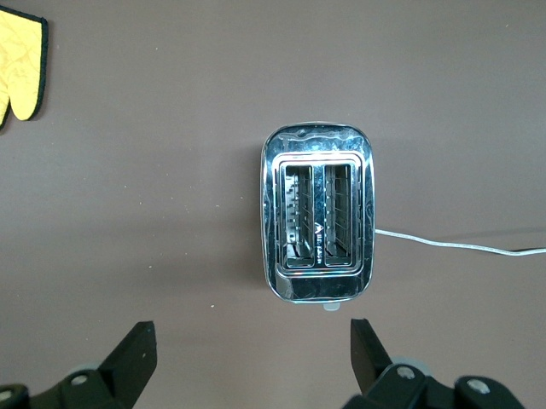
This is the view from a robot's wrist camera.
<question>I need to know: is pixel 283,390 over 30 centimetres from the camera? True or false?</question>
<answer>True</answer>
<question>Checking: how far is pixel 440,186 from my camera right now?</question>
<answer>62.5 centimetres</answer>
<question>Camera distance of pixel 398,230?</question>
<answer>63.0 centimetres</answer>
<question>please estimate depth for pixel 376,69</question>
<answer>60.5 centimetres</answer>
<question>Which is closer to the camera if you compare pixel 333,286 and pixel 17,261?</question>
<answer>Pixel 333,286</answer>
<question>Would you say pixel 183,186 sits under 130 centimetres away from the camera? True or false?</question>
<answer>True</answer>
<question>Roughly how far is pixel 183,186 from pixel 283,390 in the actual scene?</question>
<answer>44.9 centimetres</answer>
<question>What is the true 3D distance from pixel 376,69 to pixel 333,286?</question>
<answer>40.7 centimetres</answer>
